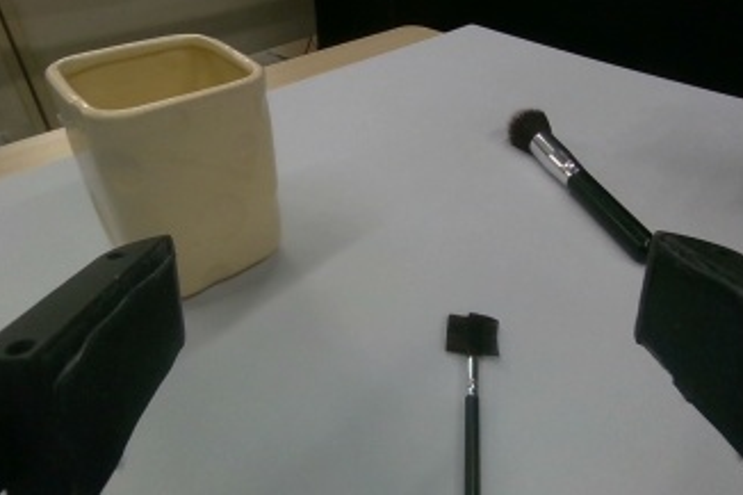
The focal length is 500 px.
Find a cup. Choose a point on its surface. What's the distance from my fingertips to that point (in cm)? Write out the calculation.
Where the fingertips would meet: pixel (402, 254), depth ≈ 11.4 cm
Cup: pixel (190, 128), depth ≈ 20.5 cm
Forward = object depth − fingertip depth = 20.5 − 11.4 = 9.1 cm
Right of the fingertips ≈ -8.1 cm
Down from the fingertips ≈ -4.6 cm
Total distance = √(forward² + right² + down²) = √(9.1² + (-8.1)² + (-4.6)²) = 13.0 cm
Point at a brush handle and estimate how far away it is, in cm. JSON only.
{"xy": [627, 229], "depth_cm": 29.1}
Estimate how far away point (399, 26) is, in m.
1.515
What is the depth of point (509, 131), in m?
0.390
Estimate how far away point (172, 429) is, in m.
0.203
